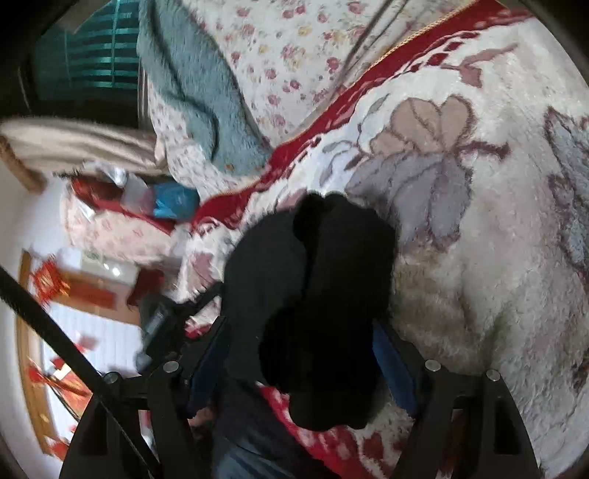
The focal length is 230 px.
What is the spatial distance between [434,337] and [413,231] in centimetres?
5.8

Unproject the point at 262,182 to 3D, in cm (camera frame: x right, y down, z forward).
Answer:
(-7.1, -16.6, 45.7)

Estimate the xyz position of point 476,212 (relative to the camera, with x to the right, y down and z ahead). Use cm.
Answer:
(8.8, -2.4, 8.3)

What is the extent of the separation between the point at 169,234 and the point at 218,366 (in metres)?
1.248

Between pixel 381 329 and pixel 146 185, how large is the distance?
126.8 cm

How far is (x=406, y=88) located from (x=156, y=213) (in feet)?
3.974

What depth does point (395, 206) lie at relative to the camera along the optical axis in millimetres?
128

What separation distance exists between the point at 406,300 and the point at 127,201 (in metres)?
1.227

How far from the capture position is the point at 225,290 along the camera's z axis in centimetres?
22.8

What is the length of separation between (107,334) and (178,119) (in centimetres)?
205.8

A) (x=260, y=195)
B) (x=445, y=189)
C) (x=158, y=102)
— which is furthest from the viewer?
(x=158, y=102)

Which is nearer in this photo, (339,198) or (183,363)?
(183,363)

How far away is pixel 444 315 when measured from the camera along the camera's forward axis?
0.302 feet

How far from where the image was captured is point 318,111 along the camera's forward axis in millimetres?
367

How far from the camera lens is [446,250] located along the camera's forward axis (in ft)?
0.318

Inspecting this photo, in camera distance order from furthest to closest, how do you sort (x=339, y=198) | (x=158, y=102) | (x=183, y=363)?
(x=158, y=102)
(x=339, y=198)
(x=183, y=363)

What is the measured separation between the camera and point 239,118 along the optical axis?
0.431 m

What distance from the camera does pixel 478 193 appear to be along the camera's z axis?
0.082 m

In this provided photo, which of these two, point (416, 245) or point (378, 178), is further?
point (378, 178)

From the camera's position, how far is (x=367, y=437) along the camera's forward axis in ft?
0.351

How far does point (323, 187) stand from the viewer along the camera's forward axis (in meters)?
0.233

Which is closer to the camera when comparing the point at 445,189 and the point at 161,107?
the point at 445,189

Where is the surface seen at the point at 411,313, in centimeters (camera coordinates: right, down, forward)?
(6.1, 2.8, 10.7)
